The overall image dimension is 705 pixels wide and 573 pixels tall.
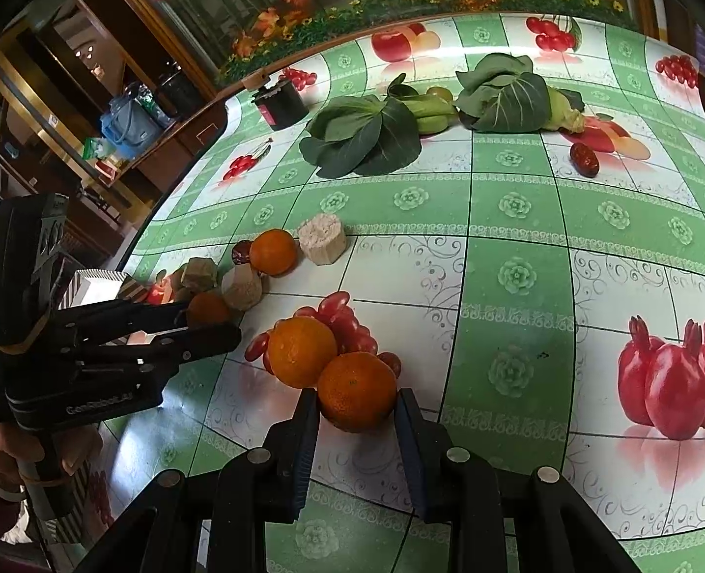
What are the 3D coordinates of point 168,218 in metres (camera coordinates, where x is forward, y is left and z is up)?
(0.367, 0.260, 0.104)

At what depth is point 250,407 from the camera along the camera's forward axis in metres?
0.154

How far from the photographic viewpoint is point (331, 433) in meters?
0.130

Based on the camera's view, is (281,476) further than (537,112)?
No

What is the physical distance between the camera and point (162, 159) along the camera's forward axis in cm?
120.1

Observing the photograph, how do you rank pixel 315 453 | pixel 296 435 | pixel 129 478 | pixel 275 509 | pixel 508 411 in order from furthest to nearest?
pixel 129 478, pixel 315 453, pixel 508 411, pixel 296 435, pixel 275 509

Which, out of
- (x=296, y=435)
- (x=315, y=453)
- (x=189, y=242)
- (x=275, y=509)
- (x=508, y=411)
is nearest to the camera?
(x=275, y=509)

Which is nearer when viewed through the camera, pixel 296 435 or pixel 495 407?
pixel 296 435

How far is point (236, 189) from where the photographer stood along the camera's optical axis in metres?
0.307

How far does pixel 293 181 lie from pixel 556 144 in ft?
0.747

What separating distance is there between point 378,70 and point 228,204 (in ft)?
0.888

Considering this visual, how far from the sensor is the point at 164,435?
168 millimetres

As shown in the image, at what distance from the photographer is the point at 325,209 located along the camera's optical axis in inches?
8.64

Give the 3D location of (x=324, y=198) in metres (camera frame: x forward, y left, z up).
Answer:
(0.228, 0.021, 0.069)

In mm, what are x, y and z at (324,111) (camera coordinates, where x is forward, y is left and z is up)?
(227, 23, 150)

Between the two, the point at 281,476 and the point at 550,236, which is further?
the point at 550,236

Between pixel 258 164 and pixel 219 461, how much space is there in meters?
0.305

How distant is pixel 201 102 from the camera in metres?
1.063

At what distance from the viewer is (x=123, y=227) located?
3.119 m

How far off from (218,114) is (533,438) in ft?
4.925

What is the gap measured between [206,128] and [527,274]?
1.469 m

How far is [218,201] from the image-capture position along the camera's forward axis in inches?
12.26

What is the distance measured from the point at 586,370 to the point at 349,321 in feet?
0.398
